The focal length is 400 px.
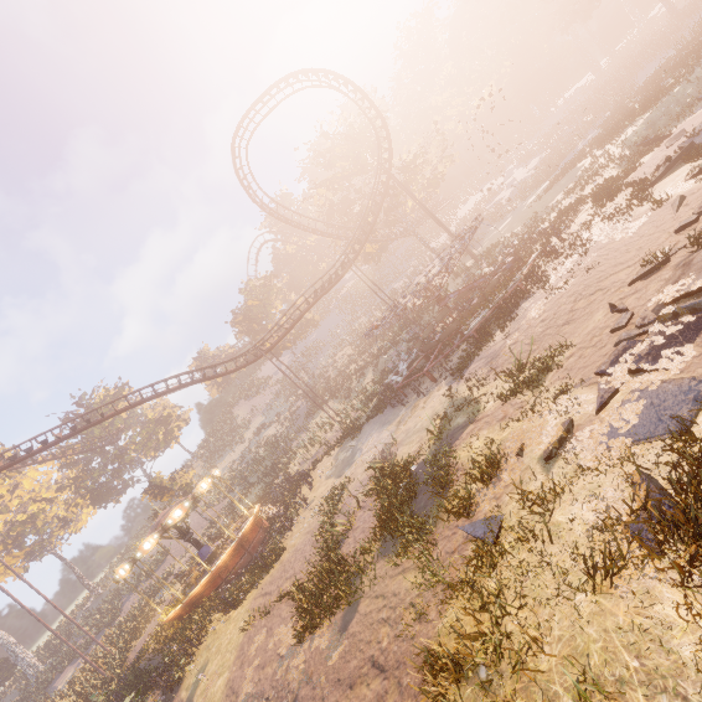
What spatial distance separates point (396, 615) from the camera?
8.32 metres

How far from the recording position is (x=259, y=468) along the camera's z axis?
43.3 metres

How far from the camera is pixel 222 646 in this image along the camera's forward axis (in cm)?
1547

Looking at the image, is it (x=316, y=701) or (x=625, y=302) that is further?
(x=625, y=302)

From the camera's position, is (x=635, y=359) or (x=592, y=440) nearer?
(x=592, y=440)

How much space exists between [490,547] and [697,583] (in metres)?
3.56

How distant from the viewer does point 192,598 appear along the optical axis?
71.2ft

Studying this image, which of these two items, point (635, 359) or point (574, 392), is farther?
point (574, 392)

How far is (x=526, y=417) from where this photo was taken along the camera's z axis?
9.78 meters

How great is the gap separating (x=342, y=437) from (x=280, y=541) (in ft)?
28.4

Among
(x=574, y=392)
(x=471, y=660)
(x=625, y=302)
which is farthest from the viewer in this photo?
(x=625, y=302)

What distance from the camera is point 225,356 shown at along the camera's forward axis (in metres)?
73.7

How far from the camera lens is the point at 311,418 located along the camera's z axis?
4214 centimetres

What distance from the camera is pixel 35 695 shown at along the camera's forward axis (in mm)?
38792

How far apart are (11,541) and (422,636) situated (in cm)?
6006

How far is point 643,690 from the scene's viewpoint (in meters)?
3.68

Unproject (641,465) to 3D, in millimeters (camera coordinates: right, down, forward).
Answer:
(4842, 1910, 6398)

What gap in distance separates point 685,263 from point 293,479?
27.8 metres

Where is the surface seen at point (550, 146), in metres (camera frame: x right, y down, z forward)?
(25.66, -26.19, 49.88)

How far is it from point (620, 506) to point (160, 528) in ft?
73.7

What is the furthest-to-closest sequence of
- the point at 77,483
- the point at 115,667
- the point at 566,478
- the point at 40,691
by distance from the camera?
the point at 77,483
the point at 40,691
the point at 115,667
the point at 566,478

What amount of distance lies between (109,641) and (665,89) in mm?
54639

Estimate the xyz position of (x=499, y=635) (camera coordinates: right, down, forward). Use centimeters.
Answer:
(204, 389, 535)
